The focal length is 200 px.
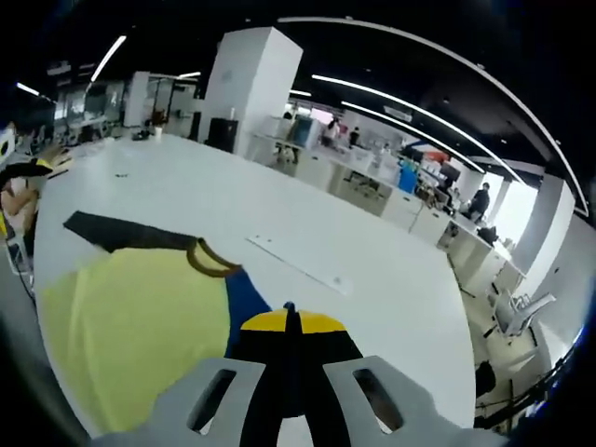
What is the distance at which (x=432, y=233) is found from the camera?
73.02 inches

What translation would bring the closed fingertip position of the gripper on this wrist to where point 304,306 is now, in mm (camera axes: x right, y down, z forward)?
(9, 106, 235)

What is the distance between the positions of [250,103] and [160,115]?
16.506 ft

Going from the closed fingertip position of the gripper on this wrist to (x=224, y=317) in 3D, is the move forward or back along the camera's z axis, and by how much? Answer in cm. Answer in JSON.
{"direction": "forward", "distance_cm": 16.3}

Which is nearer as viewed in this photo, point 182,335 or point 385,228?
point 182,335

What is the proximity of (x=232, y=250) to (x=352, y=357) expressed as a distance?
1.383 feet

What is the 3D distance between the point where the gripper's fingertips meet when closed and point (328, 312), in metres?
0.270

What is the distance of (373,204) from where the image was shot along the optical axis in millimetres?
3841

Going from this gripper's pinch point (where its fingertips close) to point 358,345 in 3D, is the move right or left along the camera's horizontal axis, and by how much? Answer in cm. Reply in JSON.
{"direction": "right", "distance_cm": 10.8}

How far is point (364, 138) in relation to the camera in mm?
5885

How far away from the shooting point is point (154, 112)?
4.576m

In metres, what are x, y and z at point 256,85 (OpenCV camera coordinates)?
(-0.538, -2.024, 2.312)

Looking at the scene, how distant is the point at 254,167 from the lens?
3.487 feet

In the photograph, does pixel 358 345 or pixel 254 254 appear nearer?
pixel 358 345

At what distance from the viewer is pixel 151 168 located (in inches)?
28.47

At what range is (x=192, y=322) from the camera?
0.846 ft

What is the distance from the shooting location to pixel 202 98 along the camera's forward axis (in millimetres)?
2693

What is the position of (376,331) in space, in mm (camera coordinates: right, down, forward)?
(171, 220, 339)

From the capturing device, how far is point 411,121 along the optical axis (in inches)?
185.54

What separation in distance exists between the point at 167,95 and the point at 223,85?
14.627ft

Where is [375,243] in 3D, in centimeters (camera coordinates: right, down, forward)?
(29.5, 6.8, 66.6)

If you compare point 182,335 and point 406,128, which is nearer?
point 182,335

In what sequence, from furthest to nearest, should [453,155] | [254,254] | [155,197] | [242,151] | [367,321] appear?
[453,155] > [242,151] > [155,197] > [254,254] > [367,321]

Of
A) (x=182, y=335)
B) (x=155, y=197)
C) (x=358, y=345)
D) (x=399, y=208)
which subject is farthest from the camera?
(x=399, y=208)

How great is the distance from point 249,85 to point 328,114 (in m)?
2.864

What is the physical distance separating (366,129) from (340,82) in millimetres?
2180

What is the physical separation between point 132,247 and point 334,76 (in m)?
5.600
